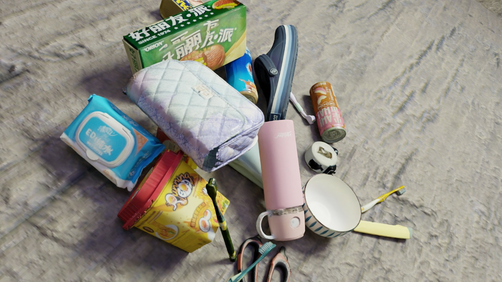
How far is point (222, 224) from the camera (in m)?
0.503
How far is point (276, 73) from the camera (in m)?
0.753
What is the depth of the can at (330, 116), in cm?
83.9
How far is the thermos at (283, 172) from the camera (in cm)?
61.0
